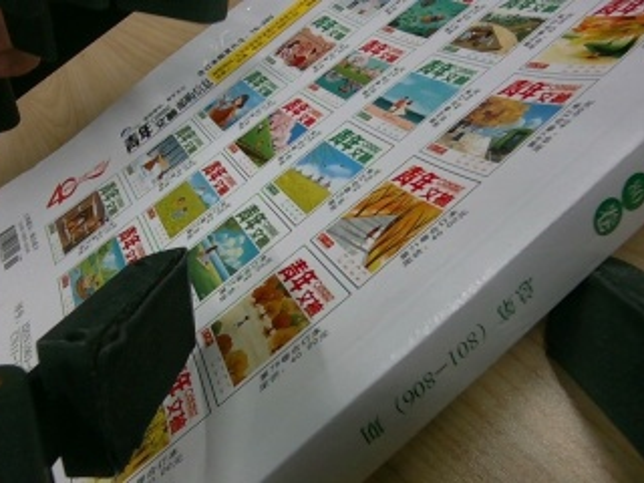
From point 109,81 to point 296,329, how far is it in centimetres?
25.0

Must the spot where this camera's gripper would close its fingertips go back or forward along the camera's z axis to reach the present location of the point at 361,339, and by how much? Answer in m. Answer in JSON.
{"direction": "back", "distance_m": 0.031}

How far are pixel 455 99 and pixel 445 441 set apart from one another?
0.277ft

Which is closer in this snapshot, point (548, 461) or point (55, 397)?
point (55, 397)

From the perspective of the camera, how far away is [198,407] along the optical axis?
9.0cm

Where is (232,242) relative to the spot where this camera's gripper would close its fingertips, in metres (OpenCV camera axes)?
(-0.034, -0.008, 0.002)

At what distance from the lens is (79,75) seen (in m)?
0.30

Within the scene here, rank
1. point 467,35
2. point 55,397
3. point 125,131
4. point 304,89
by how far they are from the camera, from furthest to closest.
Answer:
point 125,131 > point 304,89 > point 467,35 > point 55,397

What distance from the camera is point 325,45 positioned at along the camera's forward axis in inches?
6.56

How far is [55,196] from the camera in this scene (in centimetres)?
18.5

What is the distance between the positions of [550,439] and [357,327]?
0.158 ft

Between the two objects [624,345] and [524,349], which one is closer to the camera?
[624,345]

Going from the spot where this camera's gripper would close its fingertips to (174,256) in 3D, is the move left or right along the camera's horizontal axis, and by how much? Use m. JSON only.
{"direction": "left", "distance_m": 0.040}

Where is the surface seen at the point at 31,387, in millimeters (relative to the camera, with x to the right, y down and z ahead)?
(-41, 20, 61)

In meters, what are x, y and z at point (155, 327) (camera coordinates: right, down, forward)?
(-0.029, 0.015, 0.076)

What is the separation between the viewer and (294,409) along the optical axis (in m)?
0.08

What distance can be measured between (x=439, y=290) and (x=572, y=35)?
0.260 ft

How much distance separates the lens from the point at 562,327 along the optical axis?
83 mm

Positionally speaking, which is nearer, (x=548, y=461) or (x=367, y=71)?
(x=548, y=461)

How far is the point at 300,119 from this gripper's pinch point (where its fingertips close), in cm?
6.4

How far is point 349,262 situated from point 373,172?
27mm

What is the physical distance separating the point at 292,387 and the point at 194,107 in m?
0.14

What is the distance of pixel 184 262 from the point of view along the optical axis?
8.8cm

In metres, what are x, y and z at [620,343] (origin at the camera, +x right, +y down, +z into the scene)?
(0.049, 0.017, 0.070)

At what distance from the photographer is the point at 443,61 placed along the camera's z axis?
0.419ft

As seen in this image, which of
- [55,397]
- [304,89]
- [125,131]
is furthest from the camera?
[125,131]

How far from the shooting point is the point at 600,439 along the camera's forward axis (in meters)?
0.09
